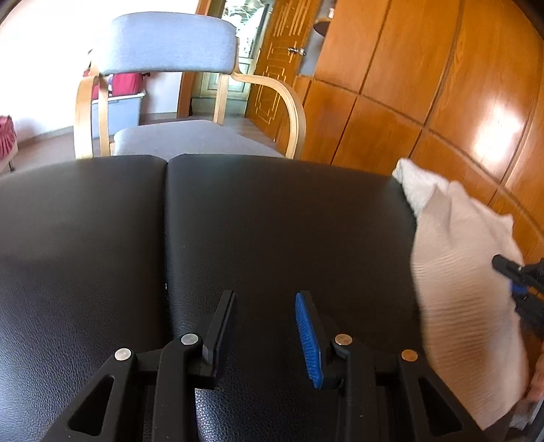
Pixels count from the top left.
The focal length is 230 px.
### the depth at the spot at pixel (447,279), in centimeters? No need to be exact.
21 cm

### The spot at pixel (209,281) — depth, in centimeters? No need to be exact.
15 cm

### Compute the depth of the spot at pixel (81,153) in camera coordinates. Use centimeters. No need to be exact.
25 cm

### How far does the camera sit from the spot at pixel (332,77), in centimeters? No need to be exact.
102 cm

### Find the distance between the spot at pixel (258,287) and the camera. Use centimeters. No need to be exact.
16 cm

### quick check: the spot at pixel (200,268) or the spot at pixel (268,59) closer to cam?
the spot at pixel (200,268)

